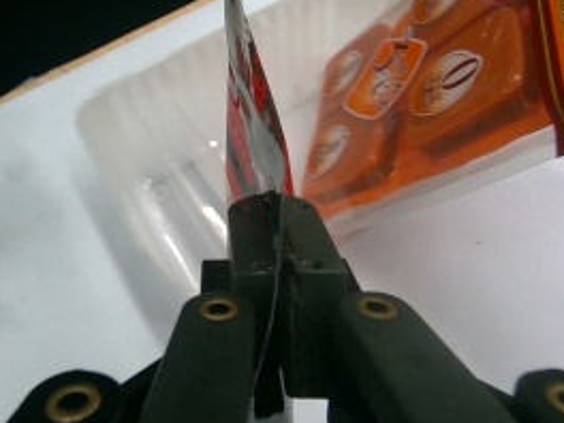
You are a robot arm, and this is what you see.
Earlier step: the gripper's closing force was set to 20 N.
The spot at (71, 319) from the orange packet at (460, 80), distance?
Just about 27.1 cm.
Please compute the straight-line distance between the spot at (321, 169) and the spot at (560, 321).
Best guess: 16.1 cm.
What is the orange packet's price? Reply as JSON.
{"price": null, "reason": "can't tell from the photo"}
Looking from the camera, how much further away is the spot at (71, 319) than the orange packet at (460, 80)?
It's 7.5 cm deeper.
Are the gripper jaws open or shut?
The jaws are shut on a thin packet.
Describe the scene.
A black gripper holds a thin red and silver packet, seen nearly edge-on. Behind it, a clear plastic tray sits on a white surface, with shiny orange packaging at its right side. The top left corner of the view is dark.
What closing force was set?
20 N
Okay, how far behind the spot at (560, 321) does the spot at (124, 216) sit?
5.4 cm farther.
